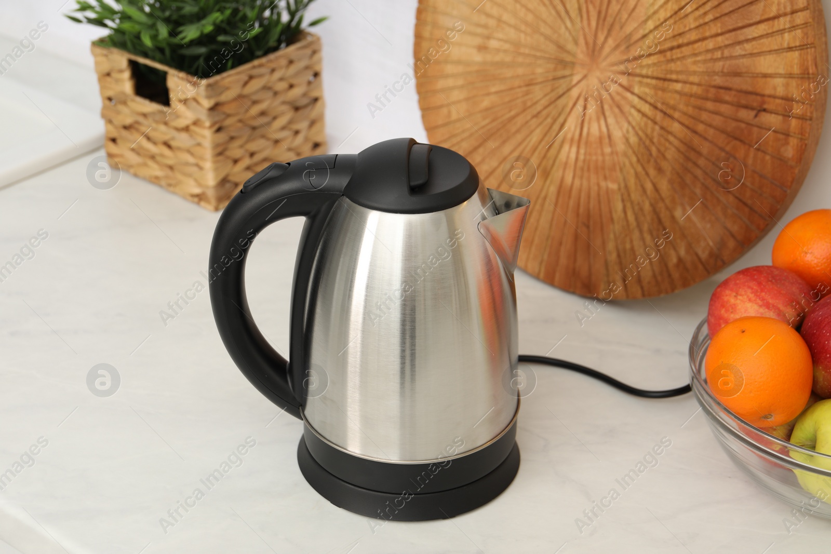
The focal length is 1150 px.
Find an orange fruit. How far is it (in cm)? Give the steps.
Position in the image: (760, 370)
Edges: (723, 326), (797, 415)
Span in pixels = √((797 − 723)² + (415 − 326)²) = 116 px
Physical span ≈ 7.1 cm
Distance = focal length × physical span / span in pixels = 1150 × 7.1 / 116 = 70.4 cm
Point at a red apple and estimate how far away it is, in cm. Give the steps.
Position in the image: (759, 296)
Edges: (710, 304), (810, 290)
Span in pixels = √((810 − 710)² + (304 − 290)²) = 101 px
Physical span ≈ 6.8 cm
Distance = focal length × physical span / span in pixels = 1150 × 6.8 / 101 = 77.4 cm
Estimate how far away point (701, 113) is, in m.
0.848
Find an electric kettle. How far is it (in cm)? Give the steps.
Position in the image: (386, 325)
Edges: (343, 155), (436, 517)
Span in pixels = √((436 − 343)² + (517 − 155)²) = 374 px
Physical span ≈ 23.0 cm
Distance = focal length × physical span / span in pixels = 1150 × 23.0 / 374 = 70.7 cm
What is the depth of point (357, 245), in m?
0.691
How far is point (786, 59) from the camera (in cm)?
80.7
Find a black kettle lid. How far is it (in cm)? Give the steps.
Position in the image: (410, 177)
Edges: (350, 178), (478, 178)
Span in pixels = 478 − 350 = 128 px
Physical span ≈ 7.6 cm
Distance = focal length × physical span / span in pixels = 1150 × 7.6 / 128 = 68.3 cm
